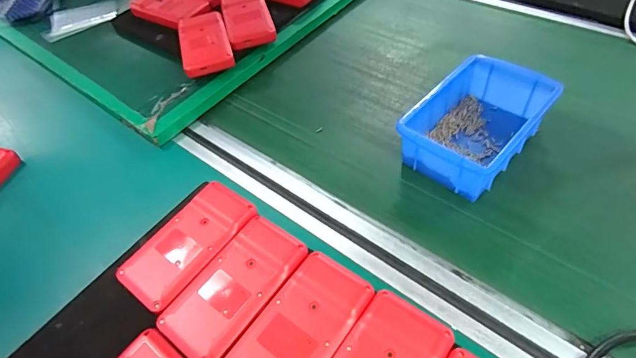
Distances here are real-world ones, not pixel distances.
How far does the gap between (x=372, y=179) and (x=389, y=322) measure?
16.5 centimetres

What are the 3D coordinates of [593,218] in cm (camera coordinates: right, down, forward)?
(24.4, 3.5, 35.8)

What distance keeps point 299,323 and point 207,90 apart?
32.4 cm

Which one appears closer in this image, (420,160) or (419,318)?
(419,318)

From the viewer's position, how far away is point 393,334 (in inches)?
11.16

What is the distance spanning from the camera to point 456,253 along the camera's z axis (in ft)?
1.156

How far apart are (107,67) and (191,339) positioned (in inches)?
17.12

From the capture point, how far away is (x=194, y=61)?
50.5 centimetres

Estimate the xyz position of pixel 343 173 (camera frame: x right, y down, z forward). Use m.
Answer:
(0.027, -0.006, 0.428)

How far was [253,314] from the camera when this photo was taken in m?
0.308

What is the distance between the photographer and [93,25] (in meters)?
0.650

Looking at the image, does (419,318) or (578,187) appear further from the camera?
(578,187)

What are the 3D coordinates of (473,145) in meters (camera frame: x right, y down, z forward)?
(0.163, -0.035, 0.421)

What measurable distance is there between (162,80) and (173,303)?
31.7cm

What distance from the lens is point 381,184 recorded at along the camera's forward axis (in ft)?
1.355

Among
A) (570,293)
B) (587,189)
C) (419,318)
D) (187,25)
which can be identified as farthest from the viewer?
(187,25)

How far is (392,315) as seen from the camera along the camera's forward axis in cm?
29.2

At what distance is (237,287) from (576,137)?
1.206 feet

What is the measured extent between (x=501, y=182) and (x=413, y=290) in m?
0.146

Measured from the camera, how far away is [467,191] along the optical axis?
0.372m

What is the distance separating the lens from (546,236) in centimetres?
35.0

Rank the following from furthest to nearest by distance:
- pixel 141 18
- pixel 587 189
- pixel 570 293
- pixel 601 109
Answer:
pixel 141 18 → pixel 601 109 → pixel 587 189 → pixel 570 293

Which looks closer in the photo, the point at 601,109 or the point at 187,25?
the point at 601,109
